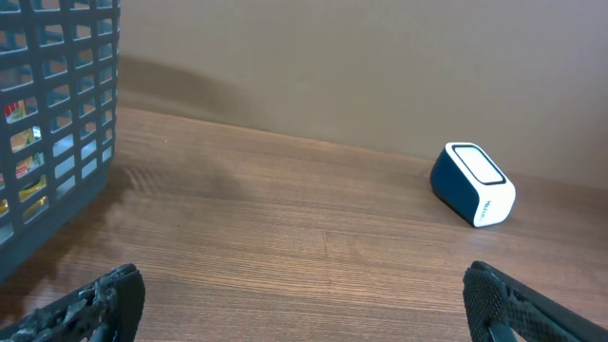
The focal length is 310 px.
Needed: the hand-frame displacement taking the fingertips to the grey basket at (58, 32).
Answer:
19.7 cm to the left, then 6.5 cm up, then 19.6 cm forward
